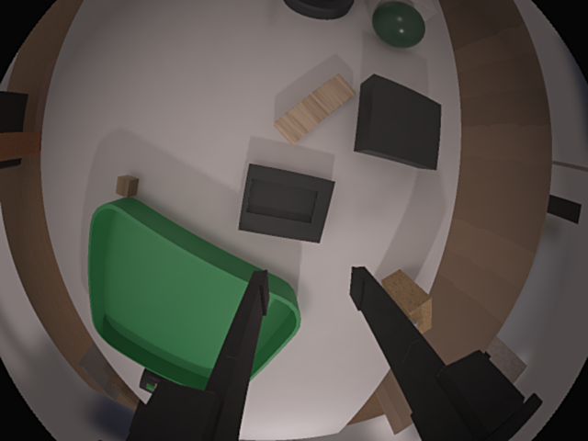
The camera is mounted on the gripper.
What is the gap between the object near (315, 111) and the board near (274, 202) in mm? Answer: 27
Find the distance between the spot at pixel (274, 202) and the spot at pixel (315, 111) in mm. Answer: 101
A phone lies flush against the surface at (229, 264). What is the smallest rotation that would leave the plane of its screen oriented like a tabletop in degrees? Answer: 90
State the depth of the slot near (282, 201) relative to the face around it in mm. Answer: 4
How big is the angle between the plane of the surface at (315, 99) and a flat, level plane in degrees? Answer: 0
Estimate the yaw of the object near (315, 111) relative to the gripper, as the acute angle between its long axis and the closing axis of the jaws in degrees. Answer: 41
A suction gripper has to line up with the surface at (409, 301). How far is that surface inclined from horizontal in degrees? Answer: 90
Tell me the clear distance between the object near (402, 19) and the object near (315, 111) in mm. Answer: 84
